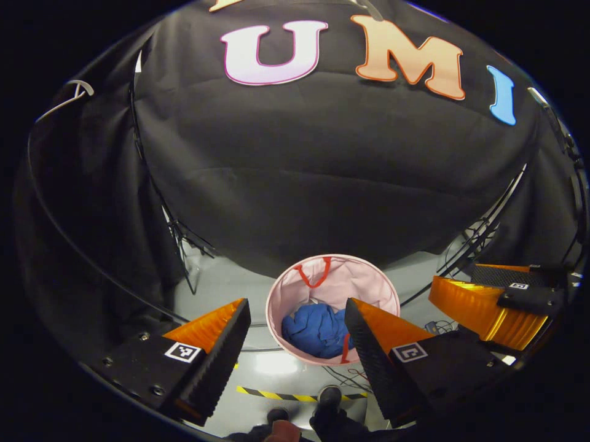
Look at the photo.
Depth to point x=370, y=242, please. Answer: 28 inches from the camera.
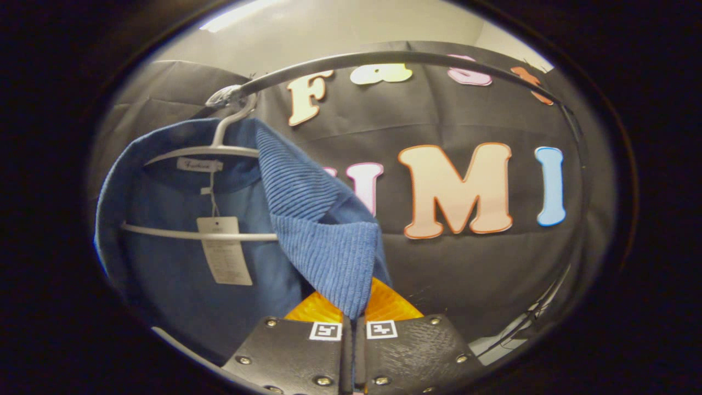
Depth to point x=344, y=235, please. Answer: 5 inches from the camera.
